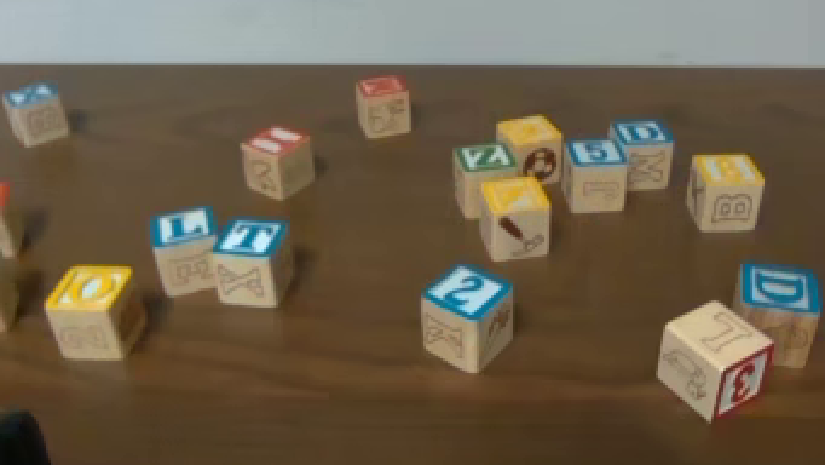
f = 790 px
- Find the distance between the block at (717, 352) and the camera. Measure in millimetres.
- I'd estimate 296 mm.
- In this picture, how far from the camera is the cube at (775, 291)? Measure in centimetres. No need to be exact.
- About 32 cm.
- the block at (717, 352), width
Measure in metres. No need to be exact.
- About 0.05 m across.
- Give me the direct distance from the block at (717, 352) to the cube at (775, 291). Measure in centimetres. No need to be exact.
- Close to 5 cm.
